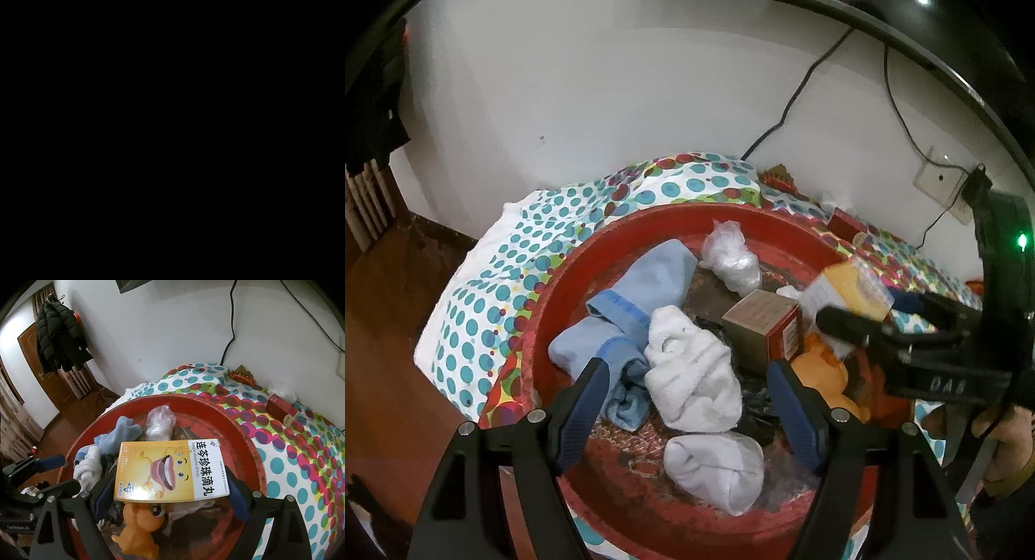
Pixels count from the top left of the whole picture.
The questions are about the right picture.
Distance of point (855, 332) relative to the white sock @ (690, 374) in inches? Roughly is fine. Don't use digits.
Four inches
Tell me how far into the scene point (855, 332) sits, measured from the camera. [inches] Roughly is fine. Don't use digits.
Five inches
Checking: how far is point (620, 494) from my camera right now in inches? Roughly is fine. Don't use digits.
Five inches
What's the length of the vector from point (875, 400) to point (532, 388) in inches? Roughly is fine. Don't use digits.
Eleven inches
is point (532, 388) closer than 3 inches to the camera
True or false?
False
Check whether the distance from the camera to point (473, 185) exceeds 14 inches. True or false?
True
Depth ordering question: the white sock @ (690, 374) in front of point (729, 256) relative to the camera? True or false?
True
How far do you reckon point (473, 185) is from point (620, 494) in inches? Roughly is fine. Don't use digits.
Forty inches
